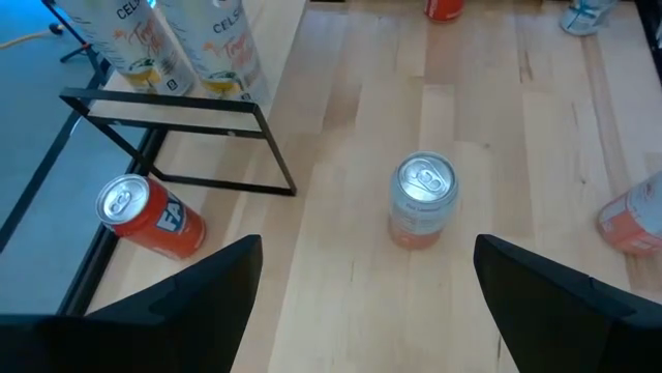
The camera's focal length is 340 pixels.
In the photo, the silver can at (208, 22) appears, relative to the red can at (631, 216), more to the left.
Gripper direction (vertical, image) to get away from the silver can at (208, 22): down.
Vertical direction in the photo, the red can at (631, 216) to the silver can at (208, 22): up.
